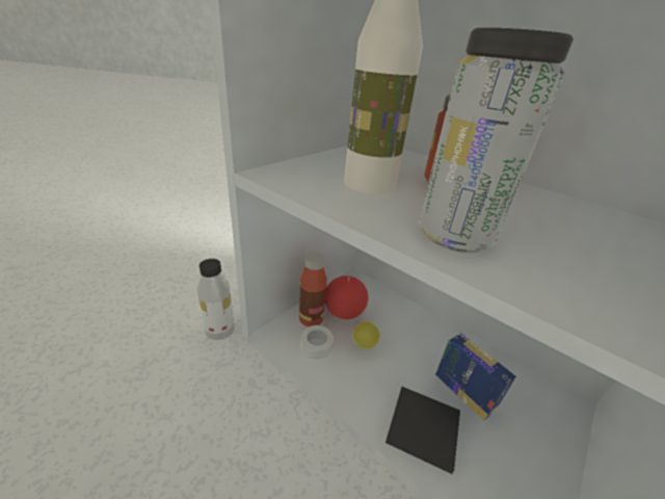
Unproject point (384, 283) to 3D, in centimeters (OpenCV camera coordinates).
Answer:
(10.5, 6.7, 65.0)

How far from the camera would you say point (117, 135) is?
1.415m

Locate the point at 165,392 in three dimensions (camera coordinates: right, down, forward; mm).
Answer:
(-227, 195, 444)

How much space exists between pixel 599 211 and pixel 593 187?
0.112ft

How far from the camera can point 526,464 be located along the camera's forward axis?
15.23 inches

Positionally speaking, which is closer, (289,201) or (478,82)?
(478,82)

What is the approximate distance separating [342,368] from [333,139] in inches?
13.25

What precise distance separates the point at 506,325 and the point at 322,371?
0.296m

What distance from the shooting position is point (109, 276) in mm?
636

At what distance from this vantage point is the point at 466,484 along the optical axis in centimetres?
36.3

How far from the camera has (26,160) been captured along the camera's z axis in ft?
3.599

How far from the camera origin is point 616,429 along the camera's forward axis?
35.9cm

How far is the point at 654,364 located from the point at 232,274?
62.1 centimetres

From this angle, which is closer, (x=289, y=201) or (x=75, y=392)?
(x=289, y=201)

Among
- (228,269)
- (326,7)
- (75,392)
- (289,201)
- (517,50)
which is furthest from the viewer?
(228,269)

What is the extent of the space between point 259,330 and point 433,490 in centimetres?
31.7

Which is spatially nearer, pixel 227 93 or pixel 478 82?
pixel 478 82

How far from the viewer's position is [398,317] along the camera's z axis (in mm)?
579

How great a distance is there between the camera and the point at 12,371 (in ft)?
1.482

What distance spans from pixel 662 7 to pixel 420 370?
0.475 meters

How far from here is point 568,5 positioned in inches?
13.23

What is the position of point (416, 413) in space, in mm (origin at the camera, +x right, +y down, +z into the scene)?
(108, 211, 420)

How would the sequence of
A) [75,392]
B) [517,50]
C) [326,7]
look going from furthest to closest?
[75,392] → [326,7] → [517,50]
